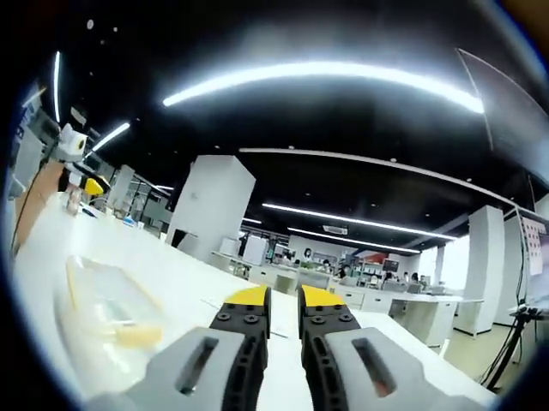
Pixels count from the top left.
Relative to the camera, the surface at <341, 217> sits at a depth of 15.2 feet.
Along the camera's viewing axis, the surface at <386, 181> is 9.9 feet out.
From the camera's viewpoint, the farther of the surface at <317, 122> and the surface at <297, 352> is the surface at <317, 122>.
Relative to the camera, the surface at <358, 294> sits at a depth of 6.6 feet.
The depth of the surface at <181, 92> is 6.5 feet.
